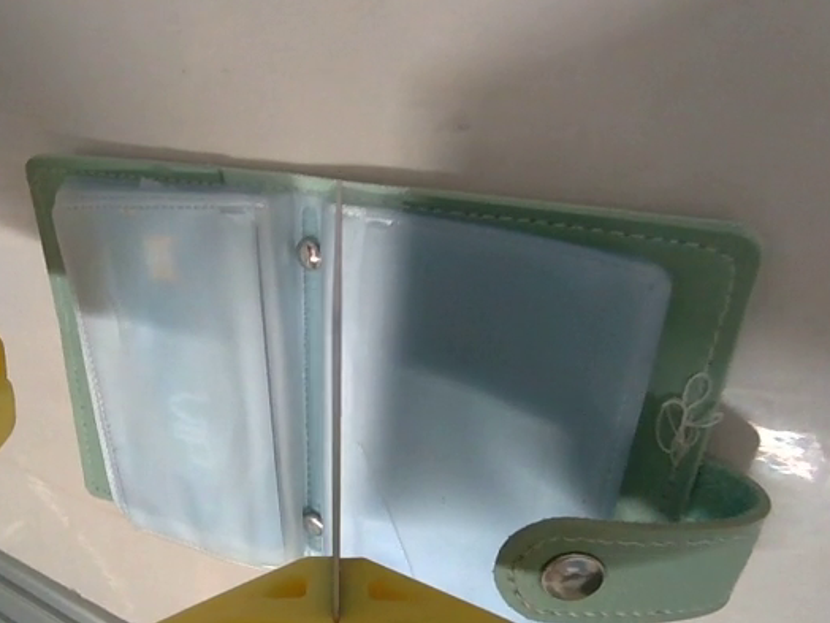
find the forward offset of the green card holder at <719, 333> from the fingertips along the gripper's axis Answer: Looks like 0.026 m.
In which lateral direction, left or right, does the green card holder at <719, 333> sit relative to the gripper? Answer: Pretty sure it's right.
